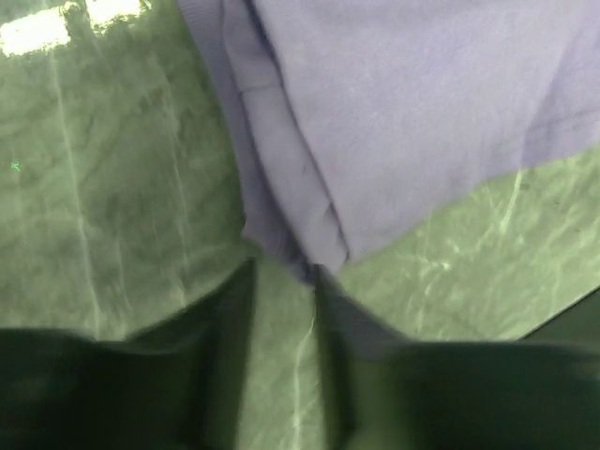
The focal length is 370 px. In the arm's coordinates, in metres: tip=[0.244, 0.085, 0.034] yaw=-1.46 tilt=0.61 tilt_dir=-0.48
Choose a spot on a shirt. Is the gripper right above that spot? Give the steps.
Shirt: at (404, 103)
Going straight down, the gripper lands at: (270, 250)
Error right in the picture ≈ 0.064 m
Error up in the picture ≈ 0.062 m
Picture right, in the arm's axes = (cos(yaw), sin(yaw)) = (cos(-1.46), sin(-1.46)) = (0.111, -0.994)
Picture up, in the arm's axes = (-sin(yaw), cos(yaw)) = (0.994, 0.111)
Move = error right * picture right + error up * picture up = 0.064 * (0.111, -0.994) + 0.062 * (0.994, 0.111) = (0.069, -0.057) m
New position = tip + move = (0.244, 0.085) + (0.069, -0.057) = (0.313, 0.028) m
Length of the move = sqrt(0.069^2 + (-0.057)^2) = 0.089 m
Lined up (within 0.02 m)? 0.089 >= 0.02, so no
